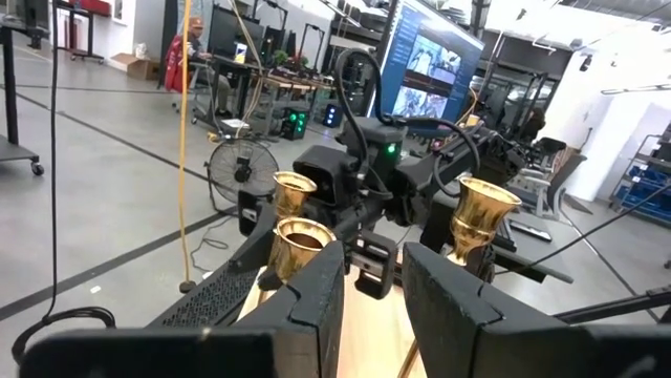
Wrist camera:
Guess how far point column 436, row 342 is from the lens. (Unit: centimetres)
8 cm
Guess how far point column 187, row 169 is from the lens. (Unit: centimetres)
304 cm
Guess how far point column 438, row 198 is from the lens. (Unit: centimetres)
104 cm
Guess how far point column 217, row 214 is from the lens. (Unit: centimetres)
250 cm
